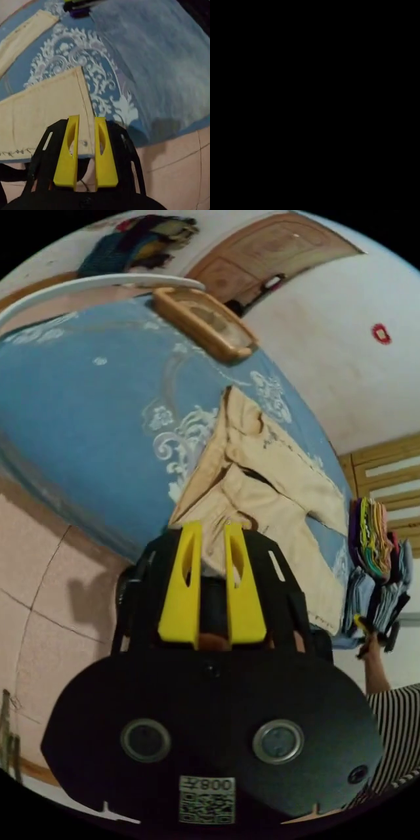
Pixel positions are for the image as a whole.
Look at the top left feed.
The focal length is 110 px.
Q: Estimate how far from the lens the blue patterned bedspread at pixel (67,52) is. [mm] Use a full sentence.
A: The distance from the camera to the blue patterned bedspread at pixel (67,52) is 346 mm.
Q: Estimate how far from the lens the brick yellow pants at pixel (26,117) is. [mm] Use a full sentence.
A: The distance from the camera to the brick yellow pants at pixel (26,117) is 304 mm.
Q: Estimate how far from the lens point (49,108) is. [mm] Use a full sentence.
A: The distance from the camera to point (49,108) is 303 mm.
